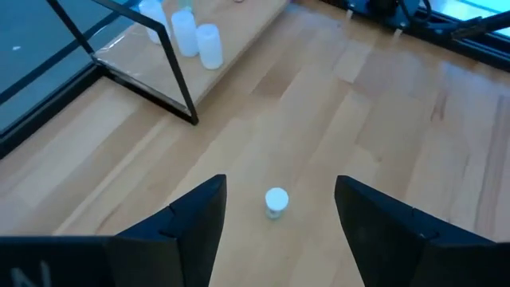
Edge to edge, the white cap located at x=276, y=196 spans 0.026 m.
